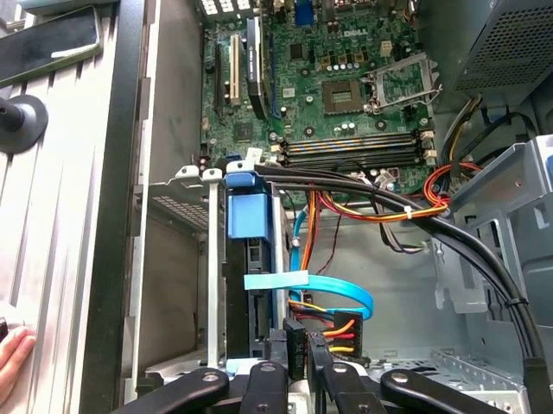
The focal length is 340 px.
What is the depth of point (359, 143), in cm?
35.0
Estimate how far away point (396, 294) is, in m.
0.33
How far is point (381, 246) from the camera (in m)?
0.34
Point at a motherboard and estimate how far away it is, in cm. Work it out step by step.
Location: (312, 86)
Opposite edges: (203, 88), (431, 99)
Apparent size = √((431 − 203)² + (99 − 88)²) = 228 px
Real size ≈ 25.1 cm
Depth = focal length × real size / apparent size = 340 × 25.1 / 228 = 37.4 cm
